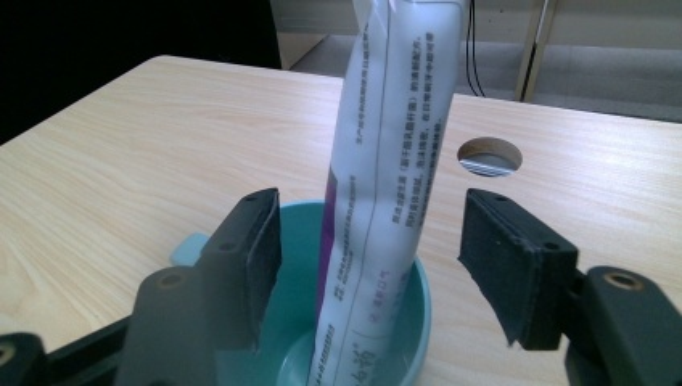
Measure the straight-line distance from the white printed plastic tube at pixel (x=386, y=185) to point (x=478, y=131). (Unit: inches) Round it. Spell it out.
Answer:
Ten inches.
